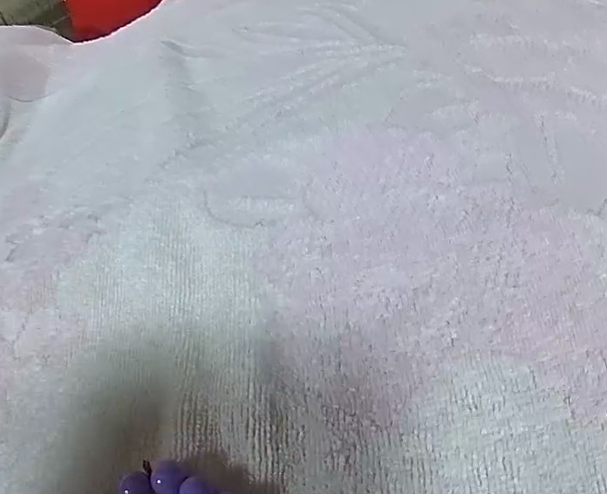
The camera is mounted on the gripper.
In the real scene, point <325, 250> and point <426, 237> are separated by 1.2 inches, point to point.
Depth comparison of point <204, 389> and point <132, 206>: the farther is point <132, 206>.
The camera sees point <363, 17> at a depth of 12.1 inches.
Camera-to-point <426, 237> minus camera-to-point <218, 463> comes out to 1.4 inches.
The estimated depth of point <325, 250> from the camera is 6.7 inches.
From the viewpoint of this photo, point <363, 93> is 9.1 inches away.
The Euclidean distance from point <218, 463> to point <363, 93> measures 6.6 inches.
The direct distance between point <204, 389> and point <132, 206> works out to 3.9 inches.
